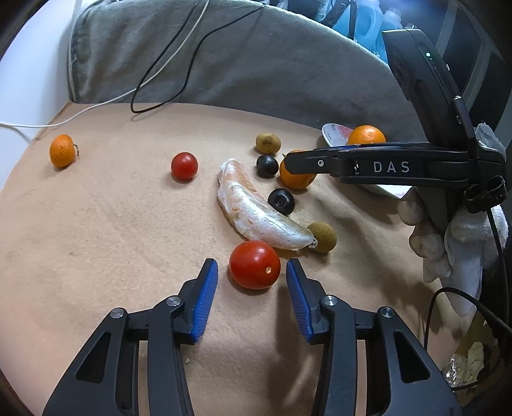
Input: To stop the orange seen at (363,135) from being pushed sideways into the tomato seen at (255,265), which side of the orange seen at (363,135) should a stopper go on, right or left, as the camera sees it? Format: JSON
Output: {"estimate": "left"}
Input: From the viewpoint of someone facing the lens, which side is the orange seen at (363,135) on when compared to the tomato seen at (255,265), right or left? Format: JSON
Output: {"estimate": "left"}
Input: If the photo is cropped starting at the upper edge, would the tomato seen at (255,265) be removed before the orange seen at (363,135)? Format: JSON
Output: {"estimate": "no"}
